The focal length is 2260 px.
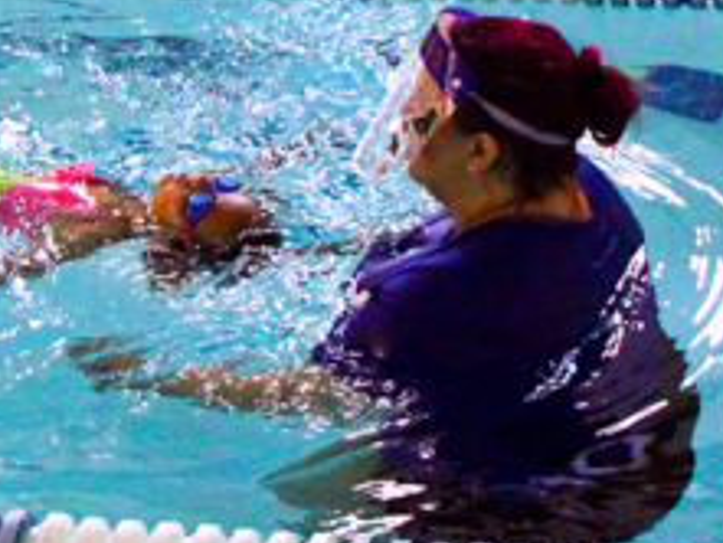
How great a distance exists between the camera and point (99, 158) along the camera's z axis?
3626 mm

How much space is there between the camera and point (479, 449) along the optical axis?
256 centimetres

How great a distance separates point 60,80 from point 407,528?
168cm

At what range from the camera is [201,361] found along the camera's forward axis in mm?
2976

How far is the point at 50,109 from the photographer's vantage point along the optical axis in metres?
3.85

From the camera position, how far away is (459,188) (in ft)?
7.94

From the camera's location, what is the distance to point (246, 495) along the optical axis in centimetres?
271

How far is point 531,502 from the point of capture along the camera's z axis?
2550mm

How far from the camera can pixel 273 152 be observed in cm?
361

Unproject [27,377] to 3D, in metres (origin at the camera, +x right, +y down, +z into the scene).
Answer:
(-0.45, 0.14, 2.98)

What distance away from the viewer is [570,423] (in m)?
2.52

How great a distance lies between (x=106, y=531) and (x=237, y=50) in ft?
5.80

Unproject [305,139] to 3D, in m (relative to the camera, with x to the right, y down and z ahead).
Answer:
(-0.09, -0.21, 3.67)

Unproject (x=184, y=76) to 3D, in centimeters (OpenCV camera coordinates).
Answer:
(-32, -35, 401)
